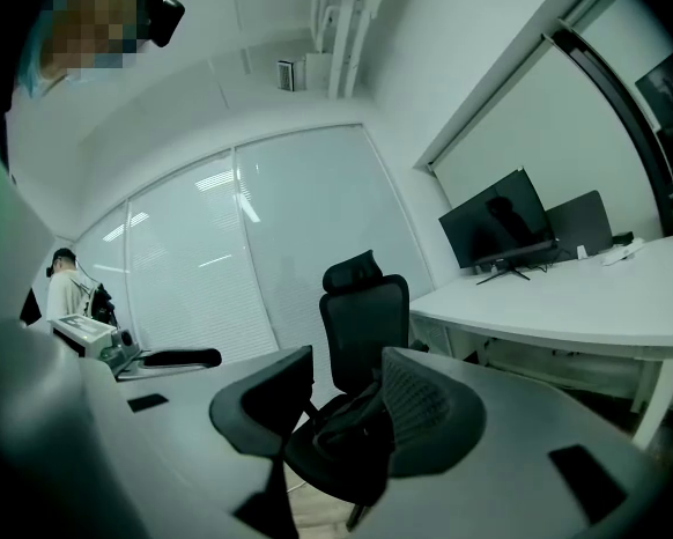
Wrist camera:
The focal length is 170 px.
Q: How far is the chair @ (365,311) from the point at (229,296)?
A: 87.9 cm.
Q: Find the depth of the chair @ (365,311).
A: 86.3 cm.
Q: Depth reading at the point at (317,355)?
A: 109.1 cm.
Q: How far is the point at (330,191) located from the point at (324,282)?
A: 72.2 cm.
